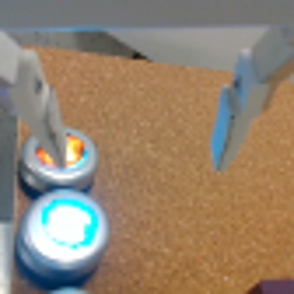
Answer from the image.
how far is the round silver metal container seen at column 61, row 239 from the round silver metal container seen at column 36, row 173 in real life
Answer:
67 millimetres
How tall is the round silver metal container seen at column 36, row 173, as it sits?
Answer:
39 millimetres
